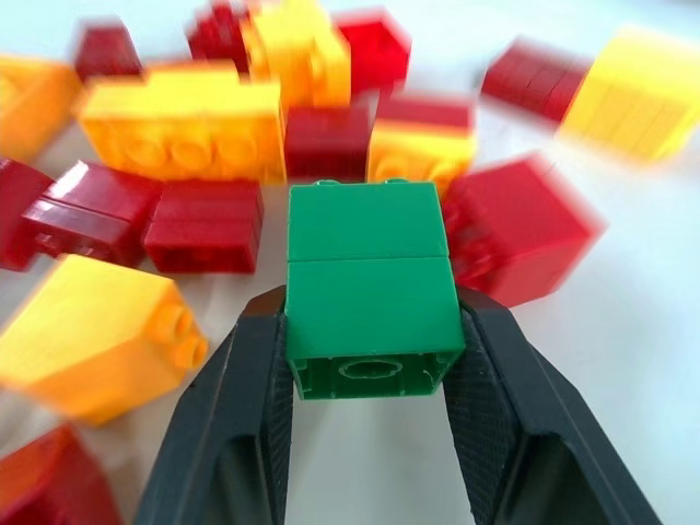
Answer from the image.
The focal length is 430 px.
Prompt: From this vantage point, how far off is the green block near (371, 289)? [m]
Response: Approx. 0.081 m

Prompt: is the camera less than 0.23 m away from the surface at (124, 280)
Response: Yes

